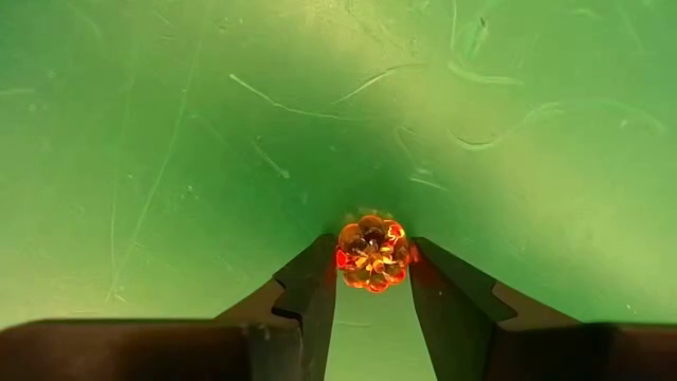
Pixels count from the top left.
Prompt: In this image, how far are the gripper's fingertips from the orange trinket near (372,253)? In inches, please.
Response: 0.5 inches

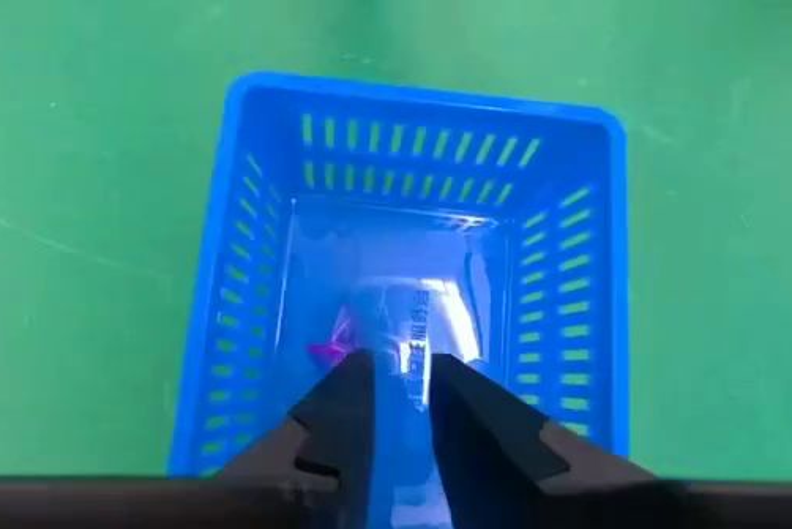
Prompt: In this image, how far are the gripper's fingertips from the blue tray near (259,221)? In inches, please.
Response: 3.1 inches

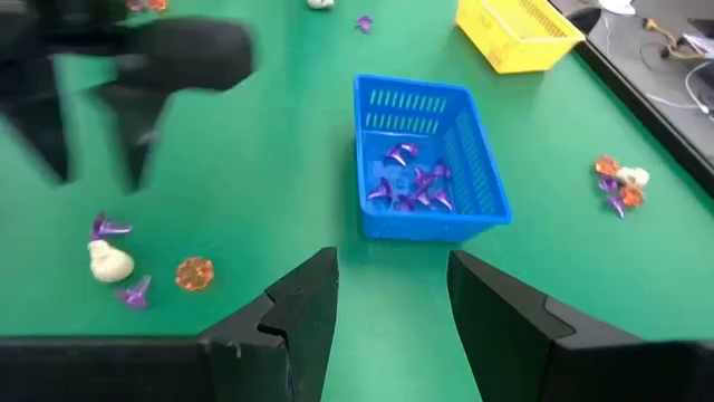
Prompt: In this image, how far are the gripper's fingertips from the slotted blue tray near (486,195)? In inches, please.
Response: 8.0 inches

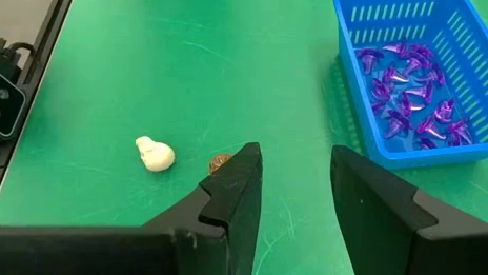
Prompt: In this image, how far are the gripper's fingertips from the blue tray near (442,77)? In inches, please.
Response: 9.9 inches

